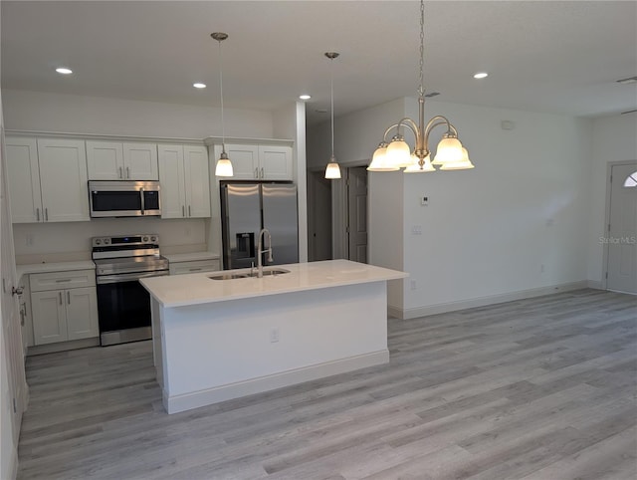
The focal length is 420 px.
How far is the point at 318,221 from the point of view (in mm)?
7594

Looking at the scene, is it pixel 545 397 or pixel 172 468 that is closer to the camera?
pixel 172 468

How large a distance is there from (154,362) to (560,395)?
3379 mm

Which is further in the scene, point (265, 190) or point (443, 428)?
point (265, 190)

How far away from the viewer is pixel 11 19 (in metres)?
2.79

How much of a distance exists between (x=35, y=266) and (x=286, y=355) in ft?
9.85

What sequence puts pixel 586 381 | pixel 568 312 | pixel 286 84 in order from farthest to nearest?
pixel 568 312 > pixel 286 84 > pixel 586 381

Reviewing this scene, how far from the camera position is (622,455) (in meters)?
2.54

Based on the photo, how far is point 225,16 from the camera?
2.83 metres

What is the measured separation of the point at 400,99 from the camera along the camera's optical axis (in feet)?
17.0

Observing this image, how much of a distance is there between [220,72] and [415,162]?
7.88ft

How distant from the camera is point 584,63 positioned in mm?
3996

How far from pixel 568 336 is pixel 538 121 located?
3.38 meters

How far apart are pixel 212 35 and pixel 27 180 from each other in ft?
8.98

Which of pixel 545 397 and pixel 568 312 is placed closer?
pixel 545 397

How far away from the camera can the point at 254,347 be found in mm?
3410

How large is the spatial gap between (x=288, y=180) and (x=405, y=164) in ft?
10.5

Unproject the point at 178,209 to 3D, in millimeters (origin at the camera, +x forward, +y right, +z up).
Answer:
(5148, -1702, 369)

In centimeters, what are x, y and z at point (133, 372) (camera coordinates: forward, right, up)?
(386, -168, -121)

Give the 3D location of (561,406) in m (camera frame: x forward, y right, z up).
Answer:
(3.13, 1.80, -1.23)

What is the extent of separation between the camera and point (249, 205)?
506cm

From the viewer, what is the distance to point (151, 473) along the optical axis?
241cm

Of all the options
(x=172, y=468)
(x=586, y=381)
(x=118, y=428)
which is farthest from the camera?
(x=586, y=381)
